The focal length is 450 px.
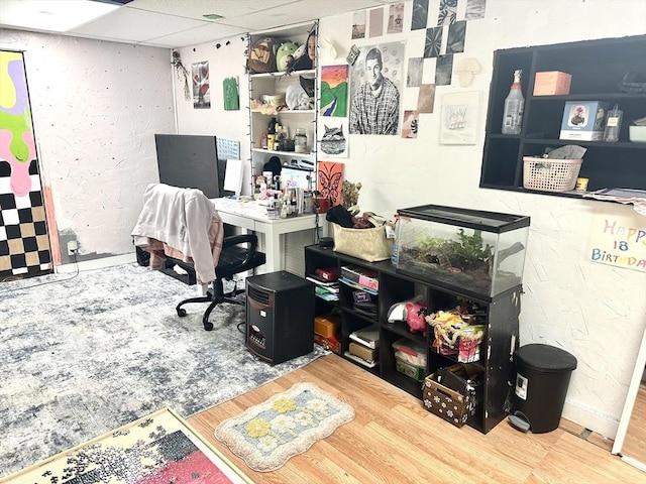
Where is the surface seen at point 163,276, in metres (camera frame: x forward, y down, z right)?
(4.31, 0.33, -1.52)

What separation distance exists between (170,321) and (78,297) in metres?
1.01

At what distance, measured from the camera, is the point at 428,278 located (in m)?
2.37

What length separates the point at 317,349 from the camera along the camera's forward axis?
2957 mm

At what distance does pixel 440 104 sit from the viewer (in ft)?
8.37

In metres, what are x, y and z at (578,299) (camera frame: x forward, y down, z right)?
(2.19, 0.28, 1.24)

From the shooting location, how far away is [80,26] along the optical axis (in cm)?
355

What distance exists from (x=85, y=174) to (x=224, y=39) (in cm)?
183

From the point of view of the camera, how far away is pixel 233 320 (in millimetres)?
3371

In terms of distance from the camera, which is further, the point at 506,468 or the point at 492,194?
the point at 492,194

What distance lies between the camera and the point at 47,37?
389 cm

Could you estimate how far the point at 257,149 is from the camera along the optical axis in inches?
152

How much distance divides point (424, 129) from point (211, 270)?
1572 millimetres

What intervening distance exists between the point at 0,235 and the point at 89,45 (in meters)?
1.87

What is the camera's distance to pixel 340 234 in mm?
2762

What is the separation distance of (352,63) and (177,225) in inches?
61.6

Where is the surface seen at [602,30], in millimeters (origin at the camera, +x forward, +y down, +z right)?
(1954, -911, 1202)

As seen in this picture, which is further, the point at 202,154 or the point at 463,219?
the point at 202,154

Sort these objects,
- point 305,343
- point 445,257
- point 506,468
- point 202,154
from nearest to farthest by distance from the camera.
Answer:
point 506,468, point 445,257, point 305,343, point 202,154

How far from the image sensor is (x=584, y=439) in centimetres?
216

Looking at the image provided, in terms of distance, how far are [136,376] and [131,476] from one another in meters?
1.07

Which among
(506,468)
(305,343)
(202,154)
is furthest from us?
(202,154)

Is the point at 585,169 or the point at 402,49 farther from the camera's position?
the point at 402,49
